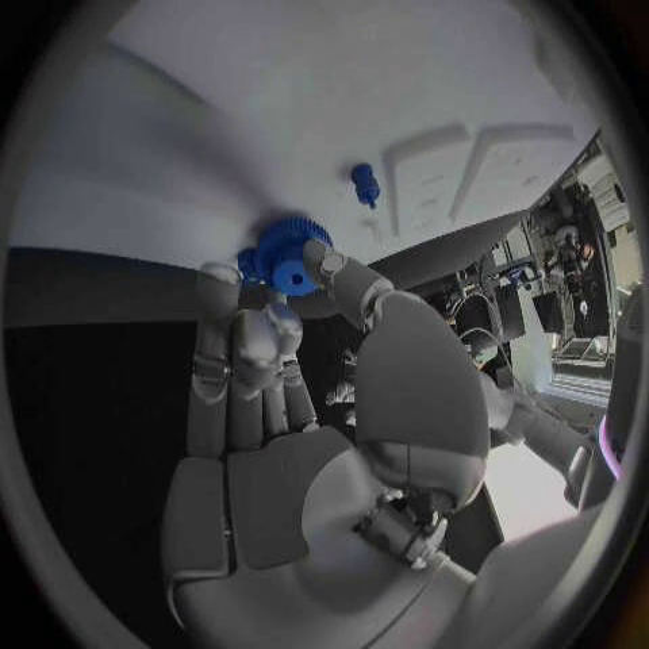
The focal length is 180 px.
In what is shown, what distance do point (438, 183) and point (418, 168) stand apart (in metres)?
0.030

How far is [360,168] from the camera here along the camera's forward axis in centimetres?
8.8

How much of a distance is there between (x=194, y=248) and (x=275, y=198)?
70 millimetres

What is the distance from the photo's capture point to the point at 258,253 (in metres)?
0.120

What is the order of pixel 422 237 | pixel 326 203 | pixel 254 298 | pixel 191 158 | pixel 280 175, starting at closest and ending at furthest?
pixel 191 158
pixel 280 175
pixel 326 203
pixel 422 237
pixel 254 298

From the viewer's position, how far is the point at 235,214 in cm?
9.9

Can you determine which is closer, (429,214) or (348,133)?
(348,133)

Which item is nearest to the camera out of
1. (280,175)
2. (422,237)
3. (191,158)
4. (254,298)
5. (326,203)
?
(191,158)

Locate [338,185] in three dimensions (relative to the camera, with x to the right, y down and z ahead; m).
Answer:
(0.012, -0.069, 0.101)

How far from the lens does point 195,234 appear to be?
0.331ft

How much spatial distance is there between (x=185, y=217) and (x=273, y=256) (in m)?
0.062

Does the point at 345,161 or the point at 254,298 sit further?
the point at 254,298

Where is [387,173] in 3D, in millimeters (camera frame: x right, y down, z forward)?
(43, -75, 95)

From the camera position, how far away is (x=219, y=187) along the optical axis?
0.251ft

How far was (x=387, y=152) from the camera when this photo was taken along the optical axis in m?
0.080

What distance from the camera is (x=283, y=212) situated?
113mm

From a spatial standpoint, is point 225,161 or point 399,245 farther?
point 399,245

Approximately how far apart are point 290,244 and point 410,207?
0.325ft

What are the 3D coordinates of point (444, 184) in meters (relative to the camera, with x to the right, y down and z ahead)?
(0.092, -0.082, 0.100)

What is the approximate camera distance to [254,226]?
4.60 inches

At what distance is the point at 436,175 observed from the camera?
9.1 centimetres

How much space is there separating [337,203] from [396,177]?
0.141 feet

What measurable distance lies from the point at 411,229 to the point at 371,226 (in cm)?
5.1
